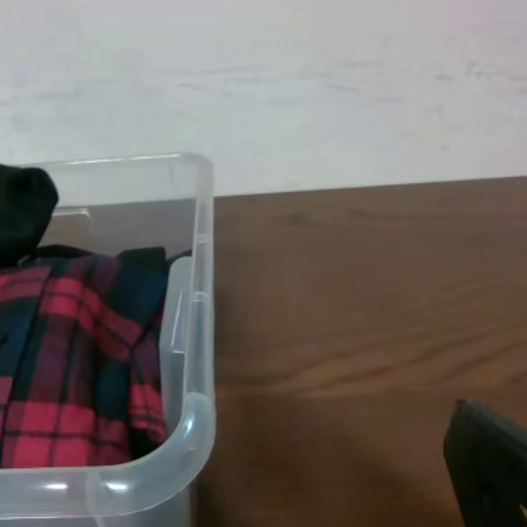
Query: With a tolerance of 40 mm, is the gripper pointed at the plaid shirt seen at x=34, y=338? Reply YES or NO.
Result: NO
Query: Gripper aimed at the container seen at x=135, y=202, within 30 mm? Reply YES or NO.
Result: NO
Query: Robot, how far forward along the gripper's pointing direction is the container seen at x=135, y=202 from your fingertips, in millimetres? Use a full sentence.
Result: Along the tool axis, the container seen at x=135, y=202 sits beyond the tool tip by 275 mm.
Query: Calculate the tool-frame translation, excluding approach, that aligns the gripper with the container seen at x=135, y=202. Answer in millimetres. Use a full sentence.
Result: The alignment correction needed for the container seen at x=135, y=202 in gripper coordinates is 59 mm left and 38 mm down.
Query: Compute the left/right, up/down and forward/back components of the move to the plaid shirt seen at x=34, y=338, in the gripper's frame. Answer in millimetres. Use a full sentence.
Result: The TCP reaches the plaid shirt seen at x=34, y=338 after a tool-frame translation of 83 mm left, 53 mm down and 114 mm forward.
